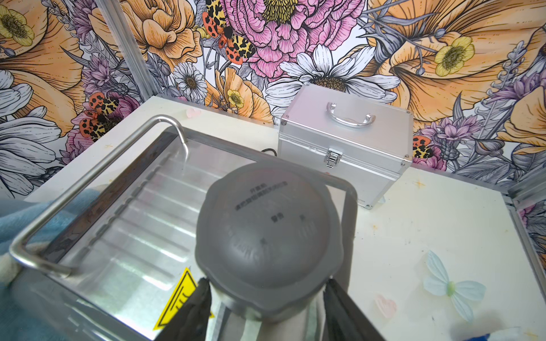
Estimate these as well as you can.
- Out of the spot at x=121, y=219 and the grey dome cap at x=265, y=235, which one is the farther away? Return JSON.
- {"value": "spot at x=121, y=219"}
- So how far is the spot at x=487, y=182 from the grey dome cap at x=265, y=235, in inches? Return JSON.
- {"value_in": 30.3}
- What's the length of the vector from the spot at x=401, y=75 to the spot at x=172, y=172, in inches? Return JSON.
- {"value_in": 20.7}
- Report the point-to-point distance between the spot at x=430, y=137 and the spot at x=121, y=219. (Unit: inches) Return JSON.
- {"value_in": 26.5}
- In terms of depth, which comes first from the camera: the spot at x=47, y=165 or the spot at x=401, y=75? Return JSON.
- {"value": "spot at x=401, y=75"}
